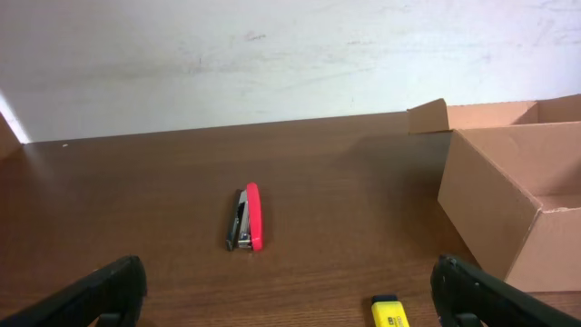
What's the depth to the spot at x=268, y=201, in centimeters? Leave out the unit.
39.9
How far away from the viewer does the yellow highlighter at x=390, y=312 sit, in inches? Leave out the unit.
9.5
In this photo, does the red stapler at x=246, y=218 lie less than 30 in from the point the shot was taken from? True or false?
True
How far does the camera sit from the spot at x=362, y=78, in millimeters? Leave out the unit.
591
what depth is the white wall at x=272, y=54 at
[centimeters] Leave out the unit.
56.0
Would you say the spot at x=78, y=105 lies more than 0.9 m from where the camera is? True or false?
False
